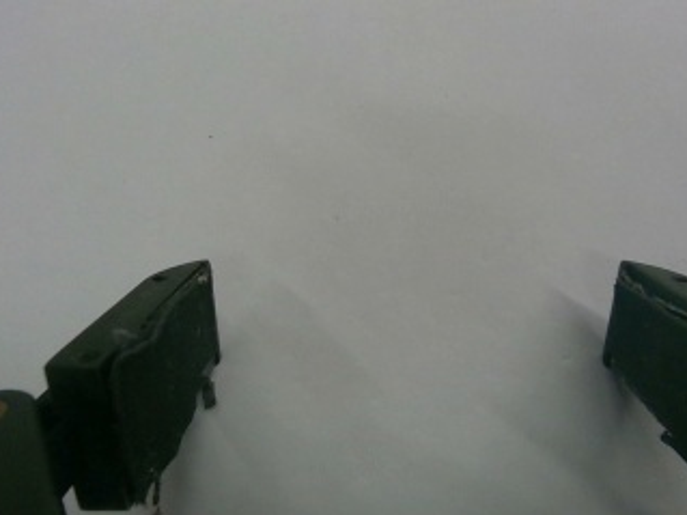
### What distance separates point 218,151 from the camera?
13.8 centimeters.

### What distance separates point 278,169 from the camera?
13.5 centimeters.

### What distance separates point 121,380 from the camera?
6.3 centimeters.

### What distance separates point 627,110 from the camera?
14.2 centimeters.

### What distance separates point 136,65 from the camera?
15.3 centimeters.

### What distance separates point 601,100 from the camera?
14.4 centimeters.

